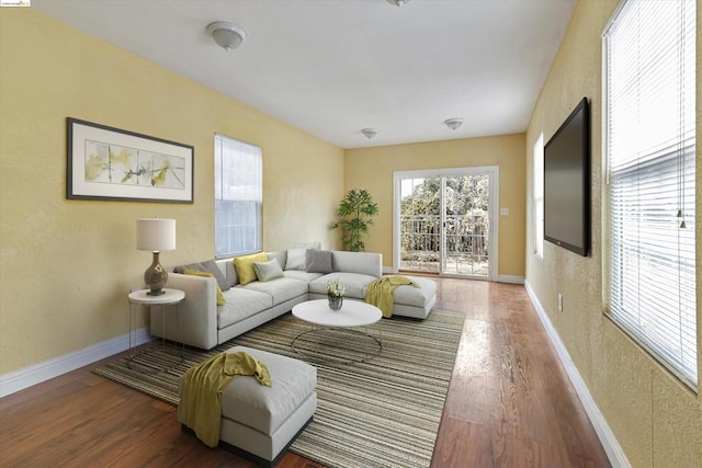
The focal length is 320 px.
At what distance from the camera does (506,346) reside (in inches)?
122

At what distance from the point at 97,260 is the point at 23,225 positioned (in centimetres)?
57

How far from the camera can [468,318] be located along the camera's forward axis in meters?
3.98

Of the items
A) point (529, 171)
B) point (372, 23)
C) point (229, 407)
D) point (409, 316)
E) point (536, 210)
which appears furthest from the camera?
point (529, 171)

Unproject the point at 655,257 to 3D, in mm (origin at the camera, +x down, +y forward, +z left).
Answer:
(98, 1374, -1293)

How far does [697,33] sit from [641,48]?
0.50 meters

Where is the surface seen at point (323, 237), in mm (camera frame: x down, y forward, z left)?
(67, 6547, 566)

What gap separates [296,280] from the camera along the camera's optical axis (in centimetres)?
425

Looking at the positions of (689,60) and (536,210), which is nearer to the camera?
(689,60)

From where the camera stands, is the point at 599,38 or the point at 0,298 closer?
the point at 599,38

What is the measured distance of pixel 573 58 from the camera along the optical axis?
251 centimetres

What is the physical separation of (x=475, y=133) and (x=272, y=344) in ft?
16.6

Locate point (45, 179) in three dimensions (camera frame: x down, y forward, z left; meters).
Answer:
(-0.42, 2.50, 2.36)

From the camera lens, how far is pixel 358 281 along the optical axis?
423 cm

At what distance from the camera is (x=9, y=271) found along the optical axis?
2.33 m

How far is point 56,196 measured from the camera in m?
2.56

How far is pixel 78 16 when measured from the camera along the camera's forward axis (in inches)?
98.7

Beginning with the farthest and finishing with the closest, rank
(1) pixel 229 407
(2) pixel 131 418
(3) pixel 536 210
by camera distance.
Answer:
(3) pixel 536 210
(2) pixel 131 418
(1) pixel 229 407

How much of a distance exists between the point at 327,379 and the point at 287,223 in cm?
334

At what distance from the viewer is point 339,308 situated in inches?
121

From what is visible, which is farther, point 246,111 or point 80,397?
point 246,111

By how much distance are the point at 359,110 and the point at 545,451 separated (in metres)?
4.26

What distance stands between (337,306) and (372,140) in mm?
4425
